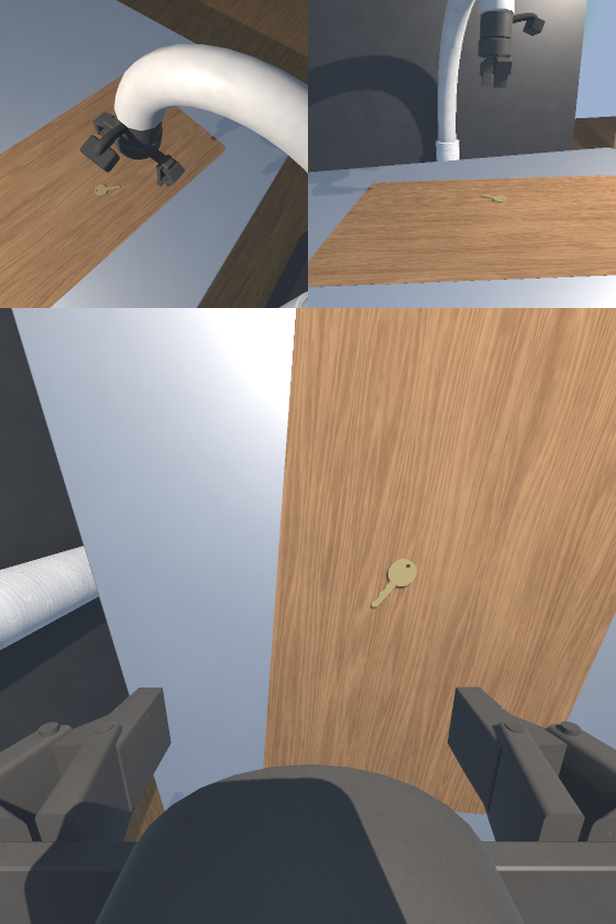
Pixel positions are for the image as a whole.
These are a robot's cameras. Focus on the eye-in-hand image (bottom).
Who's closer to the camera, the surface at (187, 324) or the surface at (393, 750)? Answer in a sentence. The nearer one is the surface at (187, 324).
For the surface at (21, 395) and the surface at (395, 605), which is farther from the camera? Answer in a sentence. The surface at (21, 395), it's more distant.
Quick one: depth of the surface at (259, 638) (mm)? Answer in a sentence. It's roughly 363 mm from the lens.
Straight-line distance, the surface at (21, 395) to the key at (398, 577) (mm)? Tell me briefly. Around 646 mm.
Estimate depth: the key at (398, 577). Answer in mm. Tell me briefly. Estimated at 334 mm.
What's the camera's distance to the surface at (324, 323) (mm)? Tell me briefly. Around 267 mm.
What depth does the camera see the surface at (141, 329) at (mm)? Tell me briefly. Maybe 270 mm.
